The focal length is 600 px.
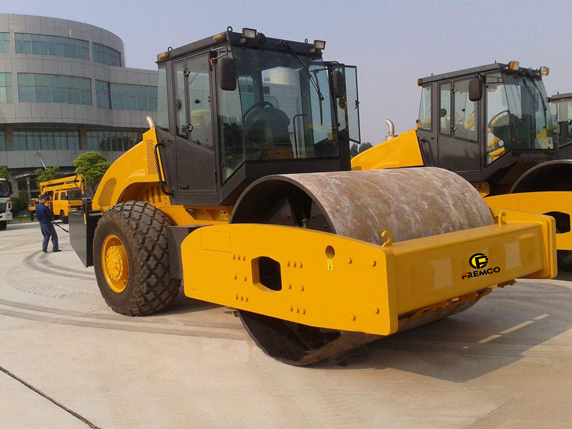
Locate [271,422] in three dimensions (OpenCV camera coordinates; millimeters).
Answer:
(-87, 1236, 3582)

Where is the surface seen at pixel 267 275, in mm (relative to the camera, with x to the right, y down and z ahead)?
(-138, 470, 4602)

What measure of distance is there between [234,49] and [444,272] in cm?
277

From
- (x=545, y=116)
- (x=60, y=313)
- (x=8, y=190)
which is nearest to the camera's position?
(x=60, y=313)

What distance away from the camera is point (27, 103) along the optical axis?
50688mm

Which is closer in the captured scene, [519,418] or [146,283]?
[519,418]

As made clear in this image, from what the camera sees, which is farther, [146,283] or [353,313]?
[146,283]

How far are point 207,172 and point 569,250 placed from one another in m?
5.07

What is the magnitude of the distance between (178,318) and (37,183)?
42.5 m

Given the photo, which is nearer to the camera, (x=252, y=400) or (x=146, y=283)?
(x=252, y=400)

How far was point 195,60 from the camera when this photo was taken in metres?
5.66

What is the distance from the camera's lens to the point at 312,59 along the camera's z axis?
232 inches

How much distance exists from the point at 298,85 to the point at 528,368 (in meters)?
3.18

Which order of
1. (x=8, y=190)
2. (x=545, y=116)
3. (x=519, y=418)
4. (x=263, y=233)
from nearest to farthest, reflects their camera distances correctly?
(x=519, y=418)
(x=263, y=233)
(x=545, y=116)
(x=8, y=190)

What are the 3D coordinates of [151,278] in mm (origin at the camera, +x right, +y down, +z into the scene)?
(-1335, 638, 5973)

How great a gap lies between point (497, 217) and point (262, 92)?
228 centimetres

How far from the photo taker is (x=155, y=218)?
611 cm

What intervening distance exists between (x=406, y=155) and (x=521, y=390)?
606 cm

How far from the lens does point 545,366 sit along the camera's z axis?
4320 mm

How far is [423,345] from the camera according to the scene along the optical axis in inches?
195

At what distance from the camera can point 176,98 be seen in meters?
5.93

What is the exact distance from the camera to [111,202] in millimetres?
7512

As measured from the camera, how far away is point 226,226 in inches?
179
